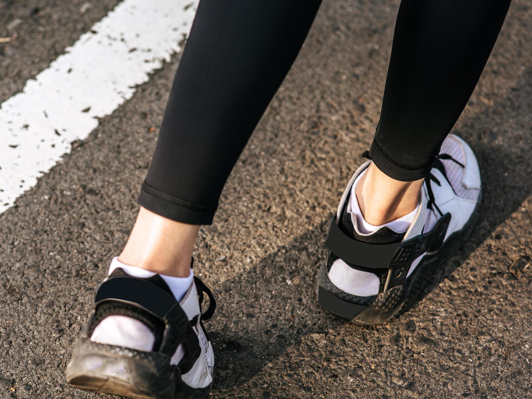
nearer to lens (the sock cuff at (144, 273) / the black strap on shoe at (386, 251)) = sock cuff
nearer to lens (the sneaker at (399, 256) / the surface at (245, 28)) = surface at (245, 28)
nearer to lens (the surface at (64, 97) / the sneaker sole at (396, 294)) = sneaker sole at (396, 294)
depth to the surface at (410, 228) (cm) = 67.5
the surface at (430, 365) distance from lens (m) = 0.699
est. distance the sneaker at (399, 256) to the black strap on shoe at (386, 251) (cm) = 1.7
